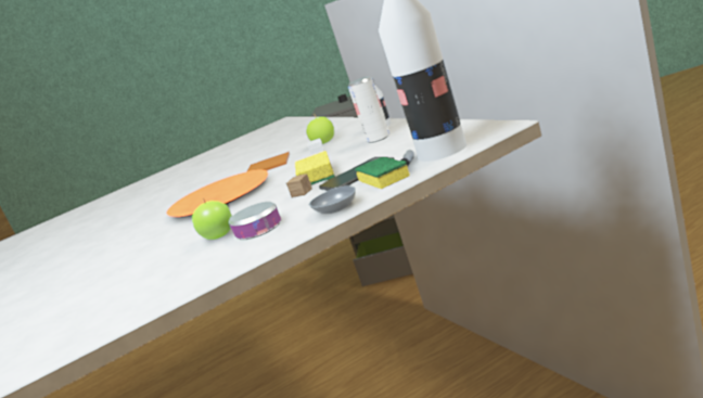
Range to the can seen at (369, 110)?
1) 5.05 m
2) 2.59 m
3) 1.33 m
4) 9.83 m

3)

Could you estimate how far the sponge seen at (315, 167) is from the camera?
1) 1.95 m
2) 1.19 m

2)

How far apart, point to point, are the can seen at (369, 110) and the sponge seen at (315, 167)?
1) 0.06 m
2) 0.21 m
3) 0.42 m
4) 0.11 m

2)

